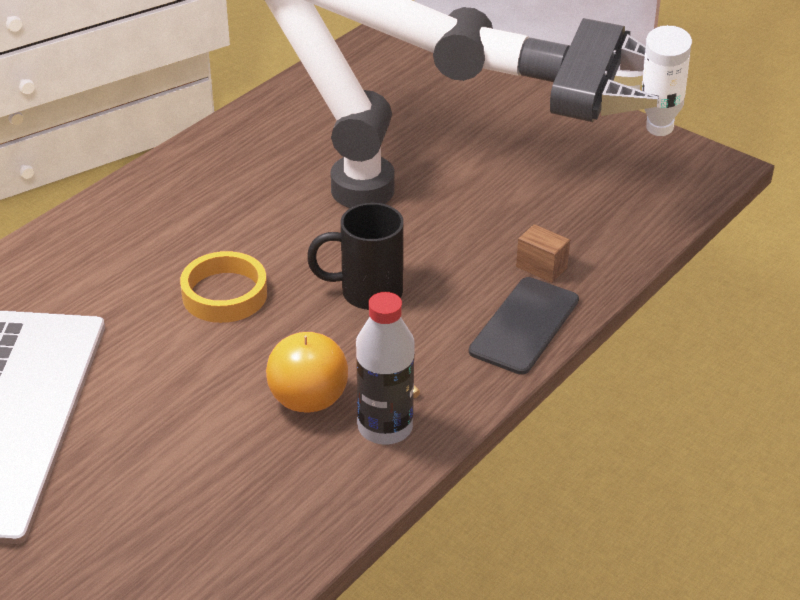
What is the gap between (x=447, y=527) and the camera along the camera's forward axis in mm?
2202

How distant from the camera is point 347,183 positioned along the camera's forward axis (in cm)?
163.9

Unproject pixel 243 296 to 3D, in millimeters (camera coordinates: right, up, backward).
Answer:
(-167, 4, -1500)

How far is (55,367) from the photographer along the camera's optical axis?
1.432 m

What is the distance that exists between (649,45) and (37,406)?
0.722 metres

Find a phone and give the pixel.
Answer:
(524, 325)

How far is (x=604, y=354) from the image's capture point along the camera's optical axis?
250.9 centimetres

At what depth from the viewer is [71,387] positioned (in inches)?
55.50

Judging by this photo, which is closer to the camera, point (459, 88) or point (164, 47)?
point (459, 88)

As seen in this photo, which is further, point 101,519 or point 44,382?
point 44,382

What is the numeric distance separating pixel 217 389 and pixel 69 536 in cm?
22.5

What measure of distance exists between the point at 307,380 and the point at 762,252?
160.4cm

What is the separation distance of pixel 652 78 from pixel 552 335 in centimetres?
29.0

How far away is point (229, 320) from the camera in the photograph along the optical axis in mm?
1503

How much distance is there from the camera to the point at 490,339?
147.4 cm

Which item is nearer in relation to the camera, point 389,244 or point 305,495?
point 305,495

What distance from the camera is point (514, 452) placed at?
2325 millimetres

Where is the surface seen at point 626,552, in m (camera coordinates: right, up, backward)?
(0.349, -0.389, -2.166)
